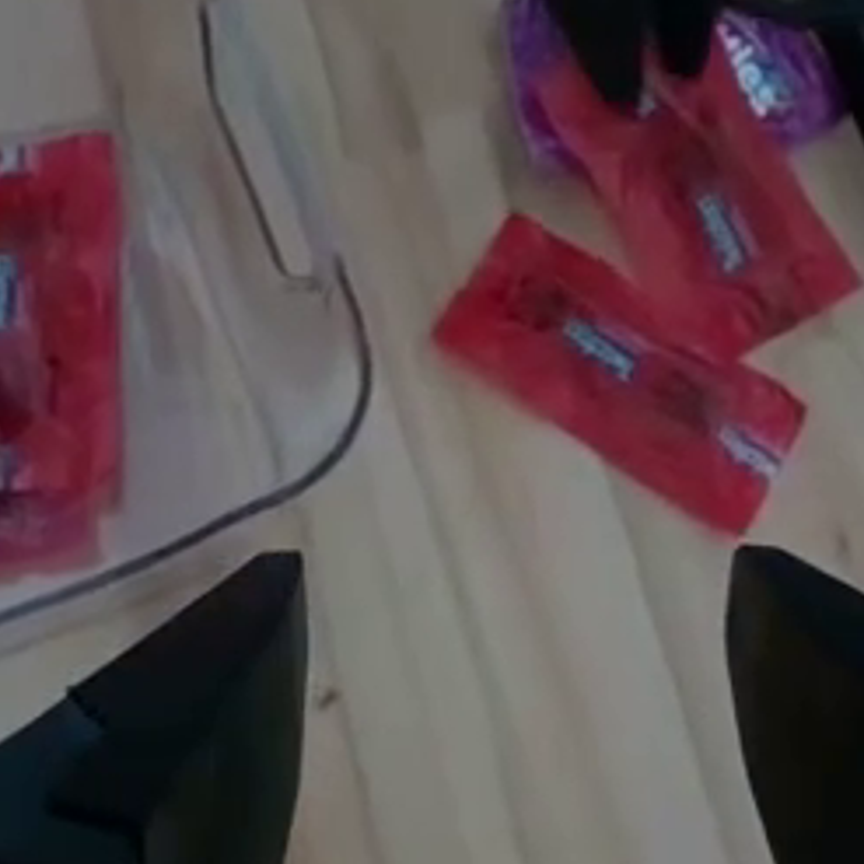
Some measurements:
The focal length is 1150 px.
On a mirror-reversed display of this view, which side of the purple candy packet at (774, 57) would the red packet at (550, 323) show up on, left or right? right
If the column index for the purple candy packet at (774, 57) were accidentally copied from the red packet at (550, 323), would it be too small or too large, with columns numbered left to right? too small
